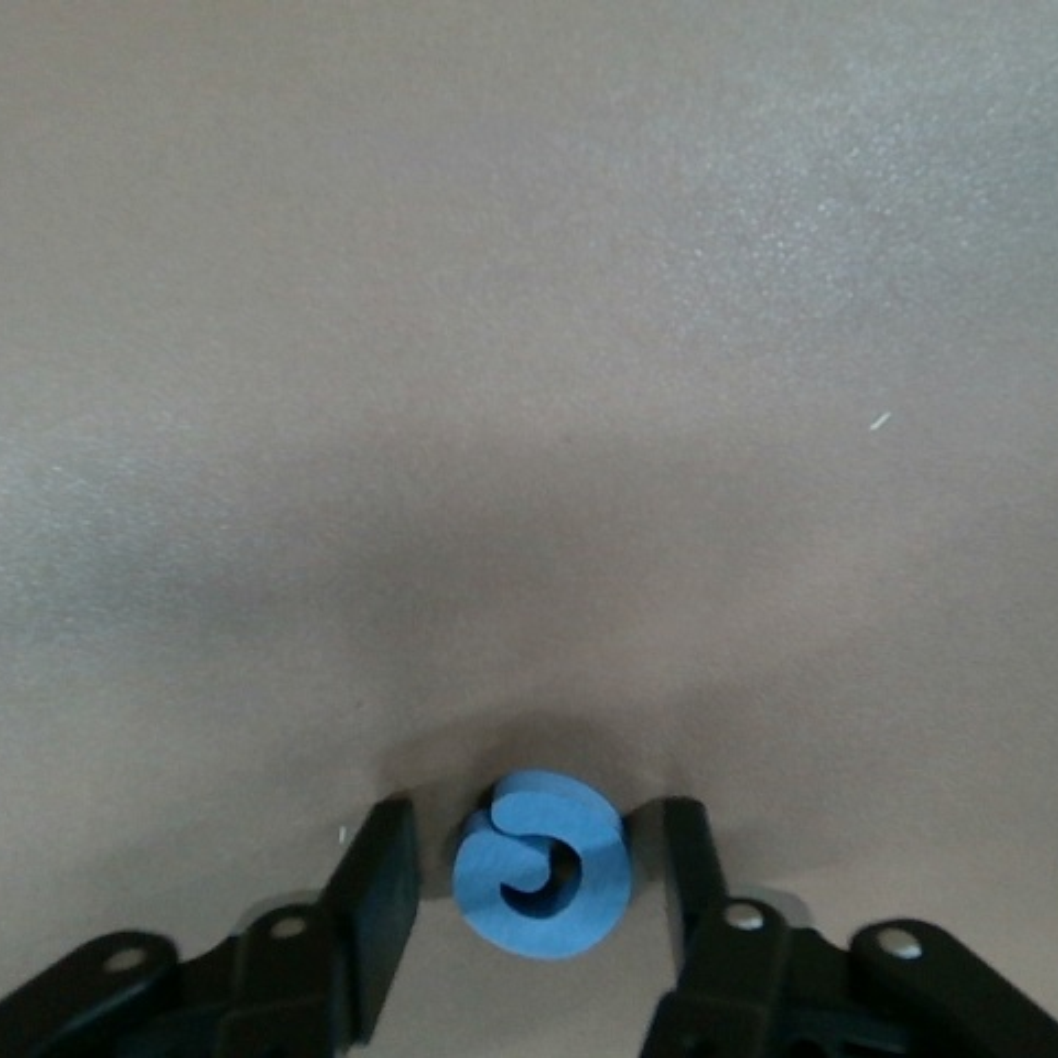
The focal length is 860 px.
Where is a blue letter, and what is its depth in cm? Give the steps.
Position in the image: (541, 865)
Endpoints: (511, 950), (580, 783)
Apparent size = √((580 - 511)² + (950 - 783)²) = 181 px
Physical size ≈ 3.2 cm
Distance = focal length × physical size / apparent size = 860 × 3.2 / 181 = 15.2 cm
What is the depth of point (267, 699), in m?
0.149
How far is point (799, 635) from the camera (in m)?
0.148
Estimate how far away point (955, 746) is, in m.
0.151
